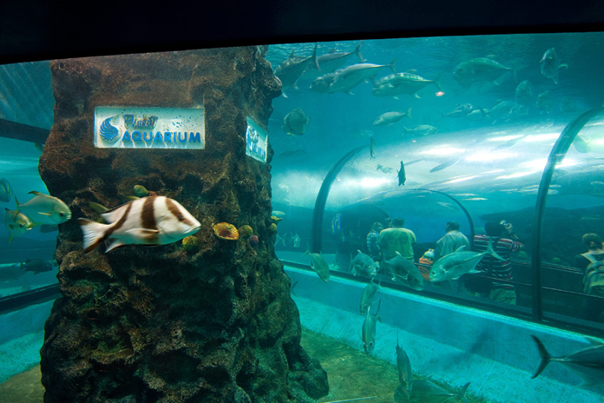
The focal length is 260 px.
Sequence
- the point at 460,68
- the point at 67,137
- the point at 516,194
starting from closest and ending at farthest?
the point at 67,137 < the point at 516,194 < the point at 460,68

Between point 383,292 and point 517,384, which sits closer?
point 517,384

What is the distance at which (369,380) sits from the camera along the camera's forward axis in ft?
14.2

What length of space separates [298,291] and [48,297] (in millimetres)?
6050

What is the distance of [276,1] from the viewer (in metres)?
1.57

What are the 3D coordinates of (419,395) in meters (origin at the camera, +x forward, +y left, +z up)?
(3.51, -1.58, -2.62)

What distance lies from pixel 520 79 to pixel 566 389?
18.2 meters

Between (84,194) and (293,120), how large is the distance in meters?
4.41

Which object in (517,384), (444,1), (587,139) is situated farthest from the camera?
(587,139)

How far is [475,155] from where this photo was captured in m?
8.27

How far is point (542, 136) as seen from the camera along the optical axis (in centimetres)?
725

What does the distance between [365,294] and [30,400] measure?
5184 mm

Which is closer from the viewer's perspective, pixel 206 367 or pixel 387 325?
pixel 206 367

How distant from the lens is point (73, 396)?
2535mm

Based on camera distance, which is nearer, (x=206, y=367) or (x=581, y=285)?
(x=206, y=367)

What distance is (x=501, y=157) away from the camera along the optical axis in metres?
7.72

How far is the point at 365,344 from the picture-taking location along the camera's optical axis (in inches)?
150

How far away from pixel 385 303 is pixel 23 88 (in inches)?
428

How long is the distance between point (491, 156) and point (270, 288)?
7812 millimetres

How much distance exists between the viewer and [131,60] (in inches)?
140

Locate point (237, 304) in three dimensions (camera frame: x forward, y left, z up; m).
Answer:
(2.96, 0.74, -1.17)

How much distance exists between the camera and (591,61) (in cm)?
1313

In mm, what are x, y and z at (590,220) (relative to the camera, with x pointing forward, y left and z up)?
(6676, -7387, -479)
